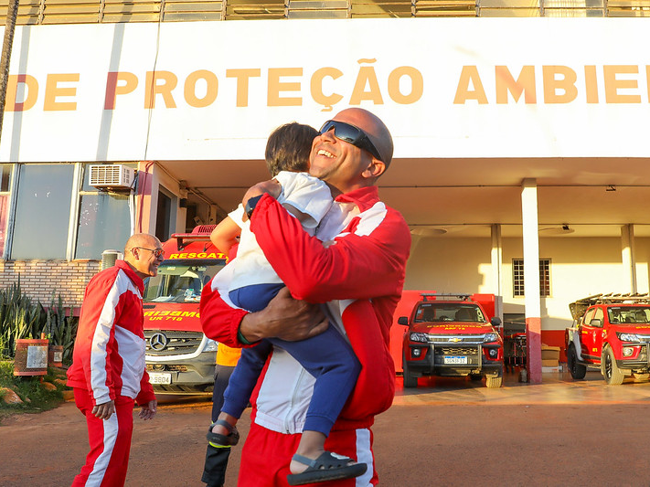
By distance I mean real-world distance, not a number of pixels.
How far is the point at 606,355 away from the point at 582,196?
614 centimetres

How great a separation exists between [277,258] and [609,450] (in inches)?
241

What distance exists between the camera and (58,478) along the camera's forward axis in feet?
17.9

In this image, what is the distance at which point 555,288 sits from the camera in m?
25.3

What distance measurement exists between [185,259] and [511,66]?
902cm

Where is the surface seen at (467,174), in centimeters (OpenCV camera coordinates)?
(370, -178, 1636)

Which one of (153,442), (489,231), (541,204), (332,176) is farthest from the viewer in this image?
(489,231)

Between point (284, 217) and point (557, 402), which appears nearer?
point (284, 217)

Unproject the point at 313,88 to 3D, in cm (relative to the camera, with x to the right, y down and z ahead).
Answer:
(-28, -371, 1508)

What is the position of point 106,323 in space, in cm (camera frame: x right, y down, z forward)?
(-124, 46, 359)

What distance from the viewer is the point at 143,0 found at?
16.3 meters

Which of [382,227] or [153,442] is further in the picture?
[153,442]

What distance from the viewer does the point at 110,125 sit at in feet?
50.2

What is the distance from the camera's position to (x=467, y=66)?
1494cm

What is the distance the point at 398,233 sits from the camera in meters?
1.87

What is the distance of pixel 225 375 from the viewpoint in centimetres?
475

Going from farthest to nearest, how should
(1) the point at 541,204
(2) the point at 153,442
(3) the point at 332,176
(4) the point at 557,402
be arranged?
1. (1) the point at 541,204
2. (4) the point at 557,402
3. (2) the point at 153,442
4. (3) the point at 332,176

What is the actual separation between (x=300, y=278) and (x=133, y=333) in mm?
2484

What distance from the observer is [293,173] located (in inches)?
81.5

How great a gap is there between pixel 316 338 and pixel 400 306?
15096 mm

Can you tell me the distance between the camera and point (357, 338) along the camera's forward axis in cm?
179

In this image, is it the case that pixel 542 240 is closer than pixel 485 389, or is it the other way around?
pixel 485 389

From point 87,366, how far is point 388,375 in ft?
7.33
